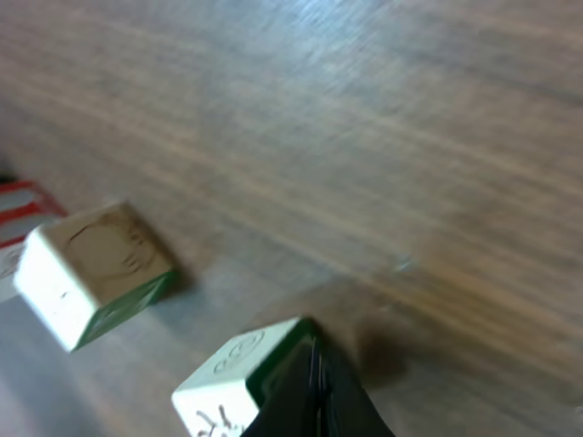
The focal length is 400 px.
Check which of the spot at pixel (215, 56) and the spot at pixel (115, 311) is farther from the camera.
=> the spot at pixel (115, 311)
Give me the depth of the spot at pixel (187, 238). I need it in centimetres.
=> approx. 13 cm
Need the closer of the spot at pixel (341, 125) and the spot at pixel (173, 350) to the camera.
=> the spot at pixel (341, 125)
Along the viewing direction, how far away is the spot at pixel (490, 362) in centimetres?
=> approx. 9 cm
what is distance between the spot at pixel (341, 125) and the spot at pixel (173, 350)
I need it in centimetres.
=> approx. 11 cm
